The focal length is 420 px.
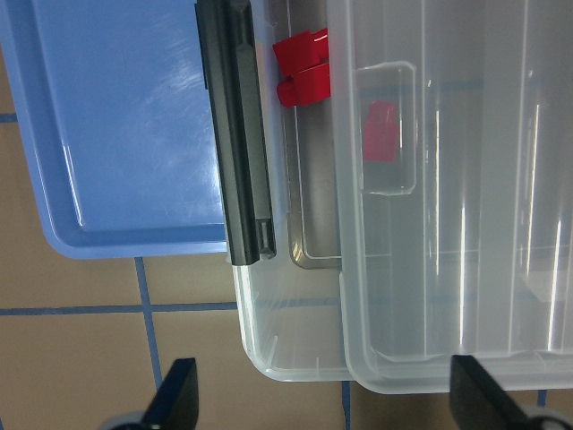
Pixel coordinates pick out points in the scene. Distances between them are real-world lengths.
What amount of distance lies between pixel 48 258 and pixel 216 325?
0.218m

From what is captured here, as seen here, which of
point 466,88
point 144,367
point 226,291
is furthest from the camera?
point 144,367

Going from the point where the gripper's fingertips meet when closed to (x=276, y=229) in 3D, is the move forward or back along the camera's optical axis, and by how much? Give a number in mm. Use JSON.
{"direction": "forward", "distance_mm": 141}

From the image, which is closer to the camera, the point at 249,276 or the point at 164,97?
the point at 249,276

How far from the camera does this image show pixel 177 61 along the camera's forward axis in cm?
43.0

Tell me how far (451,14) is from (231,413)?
1.743 feet

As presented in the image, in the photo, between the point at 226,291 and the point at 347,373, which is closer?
the point at 347,373

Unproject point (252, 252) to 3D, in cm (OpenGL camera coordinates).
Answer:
(-2.6, -2.5, -29.7)

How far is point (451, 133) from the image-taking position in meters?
0.432

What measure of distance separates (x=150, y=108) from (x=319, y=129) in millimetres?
181

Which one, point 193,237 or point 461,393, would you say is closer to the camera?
point 461,393

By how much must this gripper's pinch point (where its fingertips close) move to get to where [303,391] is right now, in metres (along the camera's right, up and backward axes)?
(0.007, -0.164, -0.369)

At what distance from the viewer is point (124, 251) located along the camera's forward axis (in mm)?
464

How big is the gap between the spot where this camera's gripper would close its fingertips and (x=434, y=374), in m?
0.193

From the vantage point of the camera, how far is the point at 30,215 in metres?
0.487

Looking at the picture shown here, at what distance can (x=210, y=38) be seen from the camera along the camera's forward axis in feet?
0.845

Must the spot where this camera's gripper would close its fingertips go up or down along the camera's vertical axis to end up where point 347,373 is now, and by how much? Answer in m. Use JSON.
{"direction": "down", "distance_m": 0.064}

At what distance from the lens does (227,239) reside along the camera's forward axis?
0.299 meters

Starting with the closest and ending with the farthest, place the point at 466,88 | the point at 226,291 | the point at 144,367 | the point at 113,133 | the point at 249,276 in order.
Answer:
1. the point at 249,276
2. the point at 466,88
3. the point at 113,133
4. the point at 226,291
5. the point at 144,367

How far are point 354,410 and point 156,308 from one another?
28.3 centimetres

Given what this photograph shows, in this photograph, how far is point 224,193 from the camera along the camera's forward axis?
0.934ft

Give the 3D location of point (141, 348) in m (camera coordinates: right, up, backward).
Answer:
(-0.187, -0.168, -0.528)

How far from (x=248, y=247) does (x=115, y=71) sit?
0.896 feet

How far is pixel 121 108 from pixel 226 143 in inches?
9.16

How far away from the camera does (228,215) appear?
289 millimetres

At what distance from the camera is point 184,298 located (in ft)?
1.656

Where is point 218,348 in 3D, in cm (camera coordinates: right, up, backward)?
(-8.8, -16.5, -52.1)
